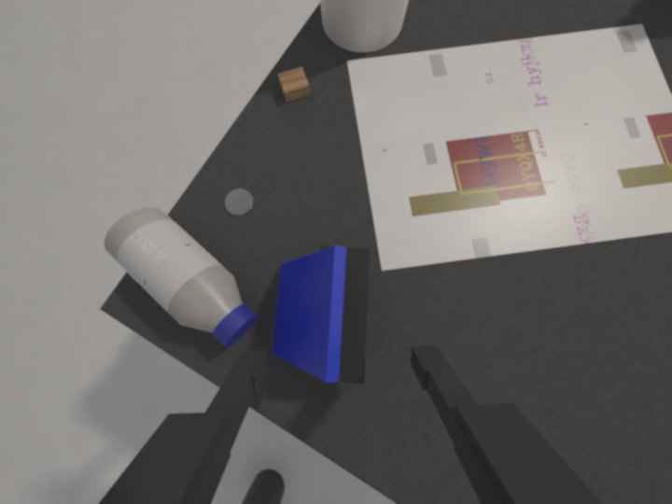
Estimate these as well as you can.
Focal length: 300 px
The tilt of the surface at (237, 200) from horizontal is 0 deg.
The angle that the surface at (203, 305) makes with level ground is 27 deg.
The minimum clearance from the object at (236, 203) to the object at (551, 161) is 10 centimetres.
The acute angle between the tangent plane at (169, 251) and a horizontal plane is 26 deg.
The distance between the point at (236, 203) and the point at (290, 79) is 12 centimetres.
